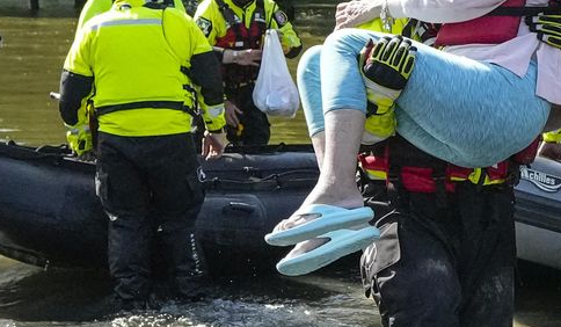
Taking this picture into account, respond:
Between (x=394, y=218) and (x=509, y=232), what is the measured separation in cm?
39

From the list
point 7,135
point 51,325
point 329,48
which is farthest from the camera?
point 7,135

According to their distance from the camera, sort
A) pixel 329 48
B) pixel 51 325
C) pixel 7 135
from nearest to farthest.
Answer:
pixel 329 48 → pixel 51 325 → pixel 7 135

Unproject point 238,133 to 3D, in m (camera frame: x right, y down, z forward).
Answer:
(-0.30, -0.21, 10.29)

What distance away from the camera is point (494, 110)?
3.91m

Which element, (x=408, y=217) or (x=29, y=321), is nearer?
(x=408, y=217)

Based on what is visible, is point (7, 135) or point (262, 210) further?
point (7, 135)

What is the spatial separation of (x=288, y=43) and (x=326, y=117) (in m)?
6.16

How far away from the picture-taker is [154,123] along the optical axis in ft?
24.8

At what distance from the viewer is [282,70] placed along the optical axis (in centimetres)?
930

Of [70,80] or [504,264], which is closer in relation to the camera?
[504,264]

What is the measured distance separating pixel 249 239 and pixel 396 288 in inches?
165

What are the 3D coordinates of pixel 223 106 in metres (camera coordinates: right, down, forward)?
(-0.33, -0.33, 8.37)

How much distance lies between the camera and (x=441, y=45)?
4.11 metres

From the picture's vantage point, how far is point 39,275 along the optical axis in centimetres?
852

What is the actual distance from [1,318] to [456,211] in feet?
12.6

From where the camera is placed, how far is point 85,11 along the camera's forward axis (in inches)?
337

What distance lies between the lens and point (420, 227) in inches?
161

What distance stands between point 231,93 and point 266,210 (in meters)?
2.03

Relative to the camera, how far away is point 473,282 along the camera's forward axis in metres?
4.20

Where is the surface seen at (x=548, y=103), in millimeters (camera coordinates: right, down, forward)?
(747, -166, 4049)

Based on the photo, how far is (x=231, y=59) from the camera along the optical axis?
9.67 meters

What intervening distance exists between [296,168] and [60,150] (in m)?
1.41
